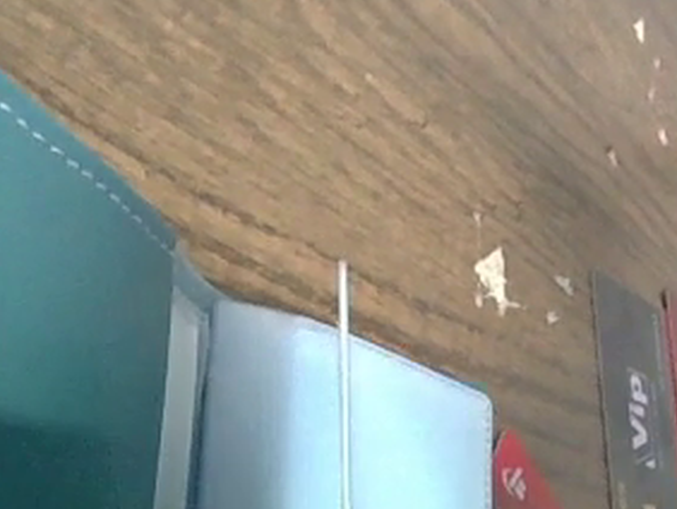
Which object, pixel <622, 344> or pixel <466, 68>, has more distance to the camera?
Pixel <622, 344>
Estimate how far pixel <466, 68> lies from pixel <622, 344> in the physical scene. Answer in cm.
10.4 centimetres
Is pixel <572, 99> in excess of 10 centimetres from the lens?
Yes
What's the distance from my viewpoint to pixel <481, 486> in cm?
17.3 centimetres
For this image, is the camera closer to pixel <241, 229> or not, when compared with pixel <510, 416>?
Yes
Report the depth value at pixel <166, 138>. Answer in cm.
15.9 centimetres
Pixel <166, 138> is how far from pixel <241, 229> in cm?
2.1 centimetres
